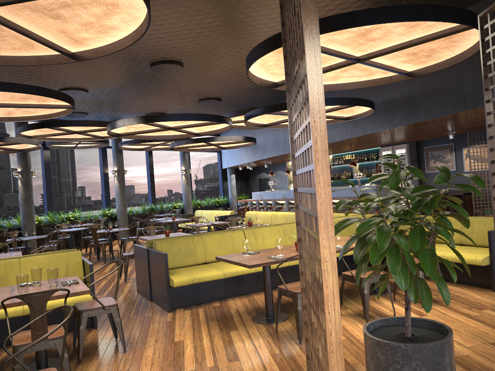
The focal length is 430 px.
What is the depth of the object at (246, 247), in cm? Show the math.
Edges: (246, 238), (246, 256)
True span ≈ 22.0 cm
Span in the image = 256 − 238 = 18 px
Depth = focal length × true span ÷ span in the image = 430 × 22.0 ÷ 18 = 525.6 cm
